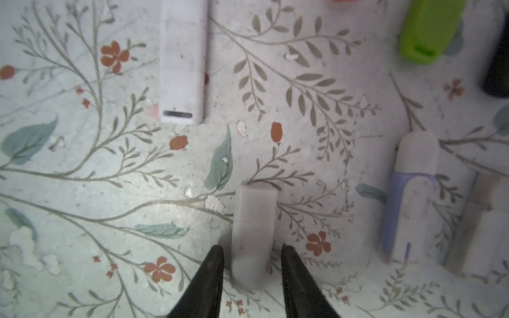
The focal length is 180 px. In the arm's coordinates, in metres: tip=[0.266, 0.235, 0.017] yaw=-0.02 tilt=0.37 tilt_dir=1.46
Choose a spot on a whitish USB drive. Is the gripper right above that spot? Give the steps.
Whitish USB drive: pixel (254, 217)
Spot straight below the gripper: (253, 257)
Error right in the image ≈ 0.000 m
Error up in the image ≈ 0.021 m
Image right, in the arm's axes = (cos(yaw), sin(yaw)) = (cos(-0.02), sin(-0.02)) = (1.000, -0.020)
Image up, in the arm's axes = (-sin(yaw), cos(yaw)) = (0.020, 1.000)
Move = error right × image right + error up × image up = 0.000 × (1.000, -0.020) + 0.021 × (0.020, 1.000) = (0.000, 0.021) m
Target = tip + move = (0.266, 0.235) + (0.000, 0.021) = (0.266, 0.256) m
Distance to move = √(0.000² + 0.021²) = 0.021 m
Lined up (within 0.02 m)? 0.021 ≥ 0.02, so no
